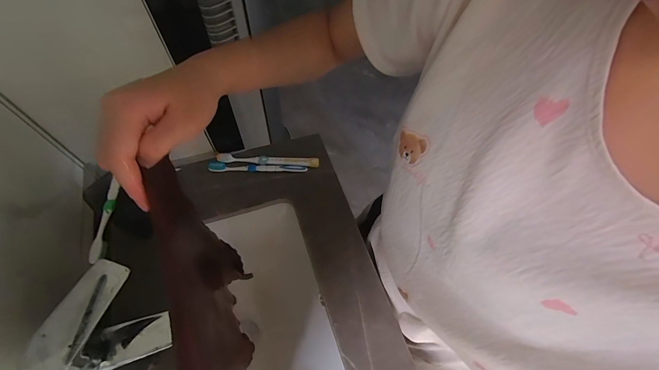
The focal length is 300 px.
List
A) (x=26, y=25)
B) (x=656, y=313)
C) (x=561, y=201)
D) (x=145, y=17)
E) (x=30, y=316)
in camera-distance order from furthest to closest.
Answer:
(x=145, y=17), (x=26, y=25), (x=30, y=316), (x=561, y=201), (x=656, y=313)

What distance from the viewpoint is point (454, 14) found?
0.691ft

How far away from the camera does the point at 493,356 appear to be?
0.234 m

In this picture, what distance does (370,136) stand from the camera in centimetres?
162.9

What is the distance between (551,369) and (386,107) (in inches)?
61.95

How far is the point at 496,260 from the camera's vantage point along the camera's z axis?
0.659ft

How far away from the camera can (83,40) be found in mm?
500

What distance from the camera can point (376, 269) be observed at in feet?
1.599

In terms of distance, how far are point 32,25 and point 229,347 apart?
0.546 meters

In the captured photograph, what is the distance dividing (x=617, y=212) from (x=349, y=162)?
4.666ft

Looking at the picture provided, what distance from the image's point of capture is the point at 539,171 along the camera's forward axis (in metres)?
0.184

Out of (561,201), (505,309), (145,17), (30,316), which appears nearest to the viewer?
(561,201)

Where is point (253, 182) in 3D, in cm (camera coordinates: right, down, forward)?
(-13.8, -0.4, 55.2)

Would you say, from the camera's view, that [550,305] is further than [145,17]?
No

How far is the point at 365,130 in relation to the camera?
1631 mm

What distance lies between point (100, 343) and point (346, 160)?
1341mm

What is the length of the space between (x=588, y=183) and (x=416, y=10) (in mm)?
168

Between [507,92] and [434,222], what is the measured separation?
12.2 cm

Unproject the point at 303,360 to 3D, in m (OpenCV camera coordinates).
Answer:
(-0.046, 0.305, 0.528)

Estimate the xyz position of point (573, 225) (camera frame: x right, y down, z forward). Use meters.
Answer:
(0.140, 0.023, 0.175)

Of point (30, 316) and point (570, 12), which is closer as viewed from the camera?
point (570, 12)

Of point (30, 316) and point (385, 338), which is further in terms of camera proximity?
point (385, 338)

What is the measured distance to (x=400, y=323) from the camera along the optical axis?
1.448 ft
